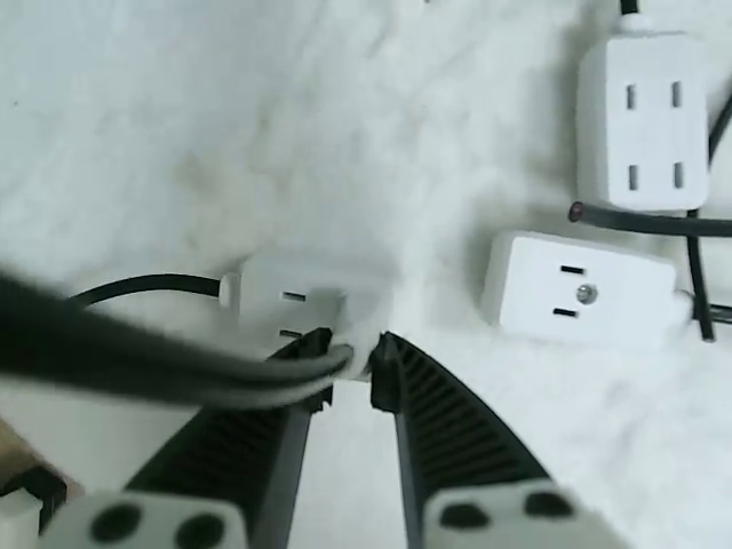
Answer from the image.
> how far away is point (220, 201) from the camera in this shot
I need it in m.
0.180 meters
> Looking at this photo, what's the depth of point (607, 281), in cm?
15.1 centimeters
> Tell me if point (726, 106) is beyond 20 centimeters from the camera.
no
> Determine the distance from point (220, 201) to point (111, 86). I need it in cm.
5.6 centimeters
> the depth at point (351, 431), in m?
0.177 meters
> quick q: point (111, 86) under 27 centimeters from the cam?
yes
